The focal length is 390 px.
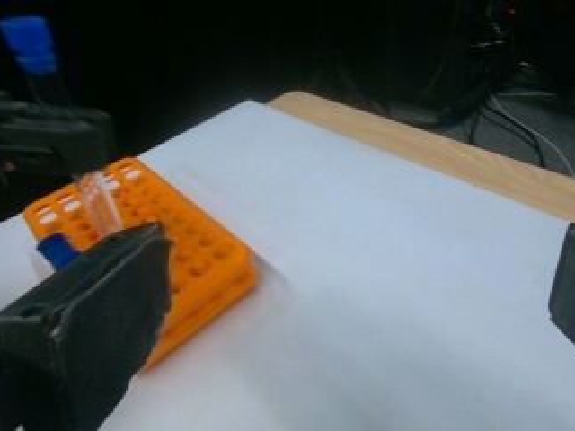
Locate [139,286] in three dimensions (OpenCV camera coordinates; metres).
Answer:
(-0.028, 0.014, 0.077)

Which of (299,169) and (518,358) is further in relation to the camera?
(299,169)

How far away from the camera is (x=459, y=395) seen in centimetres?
24.6

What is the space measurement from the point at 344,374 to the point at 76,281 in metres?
0.241

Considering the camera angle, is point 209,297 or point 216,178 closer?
point 209,297

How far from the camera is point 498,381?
0.810ft

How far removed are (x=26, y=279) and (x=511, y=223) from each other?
0.476 metres

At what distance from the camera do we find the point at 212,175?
0.497 metres

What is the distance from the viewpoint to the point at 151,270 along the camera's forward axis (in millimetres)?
82

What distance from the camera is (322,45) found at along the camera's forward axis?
1.524 meters

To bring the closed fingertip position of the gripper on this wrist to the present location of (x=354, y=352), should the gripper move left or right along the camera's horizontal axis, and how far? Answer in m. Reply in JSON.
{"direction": "right", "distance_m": 0.032}

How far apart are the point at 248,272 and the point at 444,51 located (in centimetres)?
140.4

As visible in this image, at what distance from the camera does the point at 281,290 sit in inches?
13.39

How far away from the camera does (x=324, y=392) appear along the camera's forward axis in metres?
0.266

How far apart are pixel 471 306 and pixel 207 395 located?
208 mm

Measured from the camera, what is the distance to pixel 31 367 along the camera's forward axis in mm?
60

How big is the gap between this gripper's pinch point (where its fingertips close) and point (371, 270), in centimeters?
23.8

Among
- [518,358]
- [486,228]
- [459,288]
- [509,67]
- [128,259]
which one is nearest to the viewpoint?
[128,259]

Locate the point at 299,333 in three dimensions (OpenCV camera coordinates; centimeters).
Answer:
(1.0, 9.2, 30.5)

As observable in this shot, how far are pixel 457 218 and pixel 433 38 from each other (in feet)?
4.121

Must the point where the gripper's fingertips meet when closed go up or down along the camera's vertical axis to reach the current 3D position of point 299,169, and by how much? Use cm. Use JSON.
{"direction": "up", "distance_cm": 6.2}

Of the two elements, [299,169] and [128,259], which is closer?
[128,259]

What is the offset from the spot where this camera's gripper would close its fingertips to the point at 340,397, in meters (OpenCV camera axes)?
(0.018, 0.117, 0.150)

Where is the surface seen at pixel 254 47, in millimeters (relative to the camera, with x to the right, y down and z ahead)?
(-114, -593, 1387)

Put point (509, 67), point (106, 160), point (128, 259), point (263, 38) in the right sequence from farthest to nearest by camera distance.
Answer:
point (509, 67)
point (263, 38)
point (106, 160)
point (128, 259)

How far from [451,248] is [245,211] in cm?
21.7

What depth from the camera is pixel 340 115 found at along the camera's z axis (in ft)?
1.958
